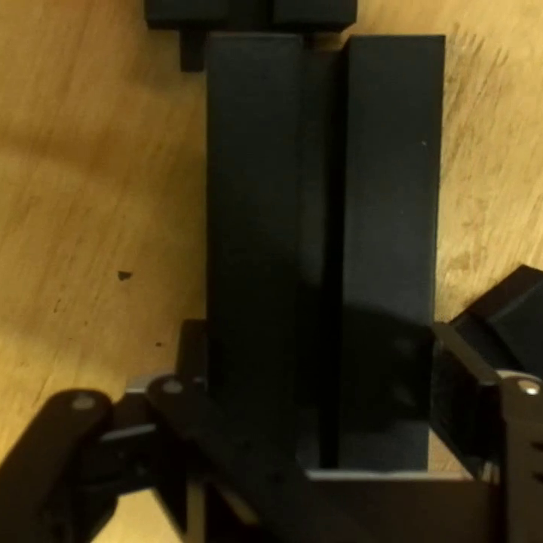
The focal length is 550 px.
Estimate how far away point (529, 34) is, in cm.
18.4
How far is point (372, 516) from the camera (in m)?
0.087
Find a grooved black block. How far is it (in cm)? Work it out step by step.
Location: (396, 65)
Edge pixels: (343, 251), (434, 253)
Apparent size = √((434 - 343)² + (253 - 251)²) = 91 px
Actual size ≈ 2.4 cm
Depth = focal length × actual size / apparent size = 550 × 2.4 / 91 = 14.5 cm
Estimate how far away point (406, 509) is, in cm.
8.9
